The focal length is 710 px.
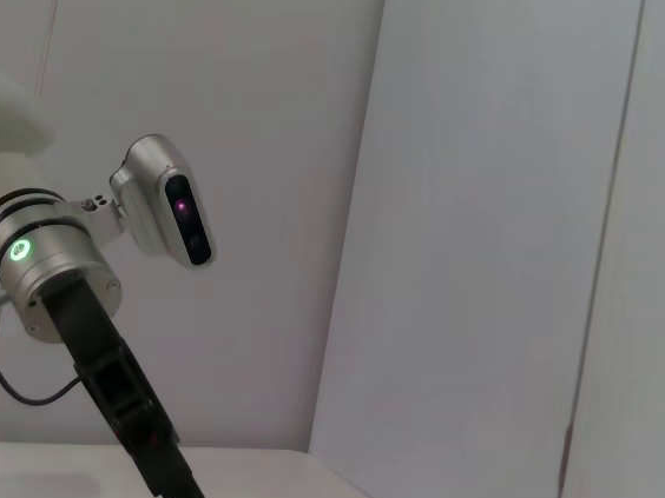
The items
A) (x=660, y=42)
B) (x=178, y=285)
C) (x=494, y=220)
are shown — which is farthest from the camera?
(x=178, y=285)

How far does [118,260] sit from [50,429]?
0.187 m

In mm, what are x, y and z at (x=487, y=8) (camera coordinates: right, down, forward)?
(149, -231, 689)

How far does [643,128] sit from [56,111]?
54.2cm

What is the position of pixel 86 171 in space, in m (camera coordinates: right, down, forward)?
(-0.252, -0.080, 0.736)

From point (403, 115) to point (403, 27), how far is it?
0.108m

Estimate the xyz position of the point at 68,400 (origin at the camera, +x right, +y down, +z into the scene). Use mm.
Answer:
(-275, 159, 753)

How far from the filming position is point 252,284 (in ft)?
2.756

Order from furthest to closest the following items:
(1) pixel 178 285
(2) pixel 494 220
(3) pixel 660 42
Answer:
(1) pixel 178 285 → (2) pixel 494 220 → (3) pixel 660 42

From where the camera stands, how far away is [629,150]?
0.524 meters

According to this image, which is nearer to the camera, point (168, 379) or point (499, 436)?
point (499, 436)

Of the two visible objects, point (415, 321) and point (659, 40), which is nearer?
point (659, 40)

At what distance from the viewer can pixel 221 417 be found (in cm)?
84.0

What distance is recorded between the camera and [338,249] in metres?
0.889

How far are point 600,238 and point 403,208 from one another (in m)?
0.265

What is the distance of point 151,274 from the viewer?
779mm

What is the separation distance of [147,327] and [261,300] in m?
0.135

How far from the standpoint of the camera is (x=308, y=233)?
0.869m

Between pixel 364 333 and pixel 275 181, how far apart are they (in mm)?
208

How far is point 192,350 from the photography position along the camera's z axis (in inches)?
31.98

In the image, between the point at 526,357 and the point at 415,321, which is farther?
the point at 415,321

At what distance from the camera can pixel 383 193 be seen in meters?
0.807

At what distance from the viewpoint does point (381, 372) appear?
0.766 meters
